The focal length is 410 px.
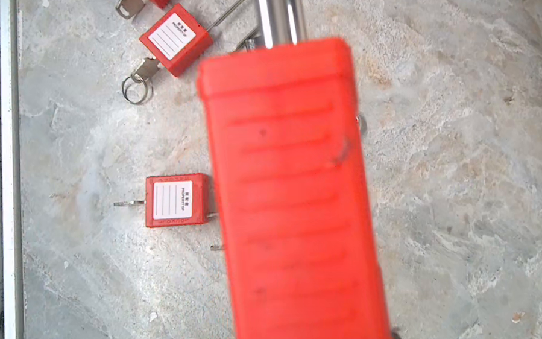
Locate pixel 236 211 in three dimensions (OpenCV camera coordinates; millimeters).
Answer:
(-4, 5, 55)

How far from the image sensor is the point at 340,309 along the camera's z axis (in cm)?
5.3

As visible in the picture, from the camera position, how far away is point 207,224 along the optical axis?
0.369 m

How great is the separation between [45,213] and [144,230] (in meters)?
0.085

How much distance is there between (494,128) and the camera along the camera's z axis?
1.107 feet

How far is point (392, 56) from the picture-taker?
354 mm

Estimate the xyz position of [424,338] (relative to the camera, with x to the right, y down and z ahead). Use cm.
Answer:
(13.0, 13.2, 33.7)

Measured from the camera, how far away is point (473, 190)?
337 mm

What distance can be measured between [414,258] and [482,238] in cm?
6.2

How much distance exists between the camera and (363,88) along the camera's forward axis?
356 mm

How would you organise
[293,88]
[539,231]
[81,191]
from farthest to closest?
[81,191]
[539,231]
[293,88]

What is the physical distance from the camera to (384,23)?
0.357 metres

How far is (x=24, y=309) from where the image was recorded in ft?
1.266

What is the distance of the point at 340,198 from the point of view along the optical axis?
0.052m

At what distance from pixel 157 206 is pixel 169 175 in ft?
0.079

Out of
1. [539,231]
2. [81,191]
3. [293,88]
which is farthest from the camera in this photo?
[81,191]

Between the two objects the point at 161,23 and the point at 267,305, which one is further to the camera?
the point at 161,23

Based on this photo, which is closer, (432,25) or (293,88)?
(293,88)

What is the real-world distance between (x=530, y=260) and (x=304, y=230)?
0.359m

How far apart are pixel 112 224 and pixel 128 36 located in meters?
0.156

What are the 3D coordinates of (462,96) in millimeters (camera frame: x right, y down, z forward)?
(175, -61, 343)

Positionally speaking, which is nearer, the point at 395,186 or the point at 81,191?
the point at 395,186

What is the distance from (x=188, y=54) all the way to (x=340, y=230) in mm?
337
